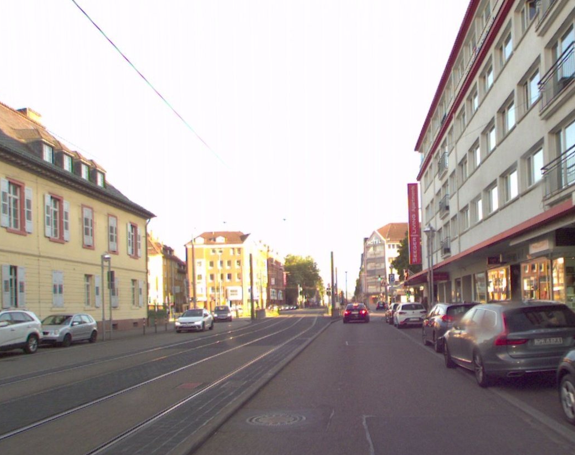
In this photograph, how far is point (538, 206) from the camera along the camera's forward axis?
59.7 feet

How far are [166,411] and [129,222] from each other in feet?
116

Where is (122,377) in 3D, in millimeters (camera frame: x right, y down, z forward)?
(-3415, 3178, 11533)

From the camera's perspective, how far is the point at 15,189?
29.0m

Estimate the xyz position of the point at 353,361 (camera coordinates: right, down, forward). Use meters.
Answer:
(1.80, 3.48, 13.72)

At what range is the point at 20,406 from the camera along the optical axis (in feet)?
27.5

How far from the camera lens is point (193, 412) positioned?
24.0 ft

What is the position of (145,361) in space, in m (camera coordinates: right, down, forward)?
(-3.91, 3.77, 15.36)

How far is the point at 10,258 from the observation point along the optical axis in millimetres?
27531

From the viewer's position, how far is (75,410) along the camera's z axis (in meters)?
8.12

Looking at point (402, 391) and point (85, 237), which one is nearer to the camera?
point (402, 391)

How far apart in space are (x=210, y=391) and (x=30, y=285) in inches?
903

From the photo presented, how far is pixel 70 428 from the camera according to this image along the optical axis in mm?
6698

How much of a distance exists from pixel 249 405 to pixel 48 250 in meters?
25.9

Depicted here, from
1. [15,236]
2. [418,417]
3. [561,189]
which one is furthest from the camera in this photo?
[15,236]

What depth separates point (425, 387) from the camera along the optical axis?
361 inches

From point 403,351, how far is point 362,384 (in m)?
6.99

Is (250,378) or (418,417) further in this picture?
(250,378)

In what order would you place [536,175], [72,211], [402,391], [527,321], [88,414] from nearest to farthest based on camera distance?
[88,414], [527,321], [402,391], [536,175], [72,211]

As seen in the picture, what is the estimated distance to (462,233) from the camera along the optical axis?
1232 inches

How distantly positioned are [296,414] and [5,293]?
23.6 m

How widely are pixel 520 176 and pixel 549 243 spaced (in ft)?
21.8

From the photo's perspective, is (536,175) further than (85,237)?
No
